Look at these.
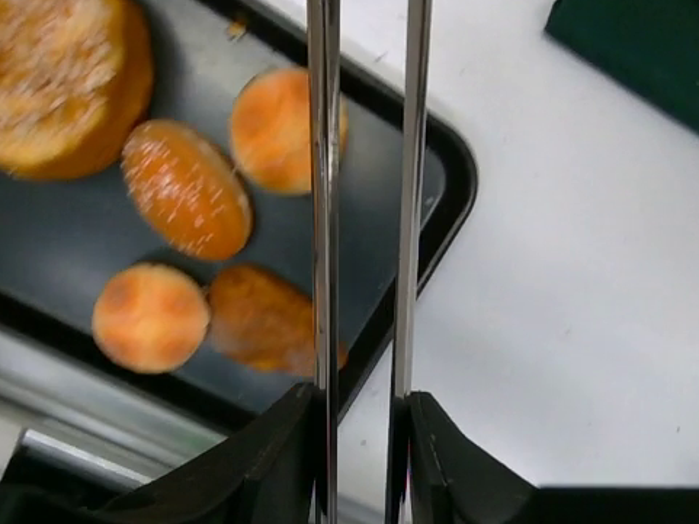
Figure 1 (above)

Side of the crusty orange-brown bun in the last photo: left.
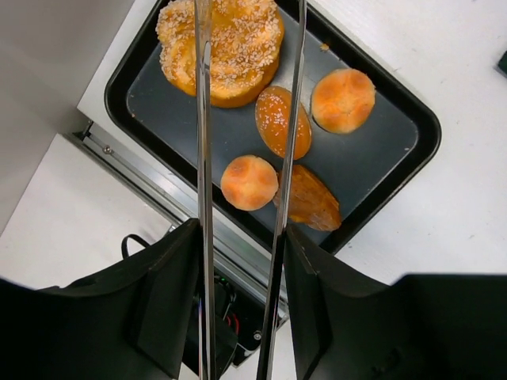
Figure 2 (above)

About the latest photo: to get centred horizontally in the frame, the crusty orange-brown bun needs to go left.
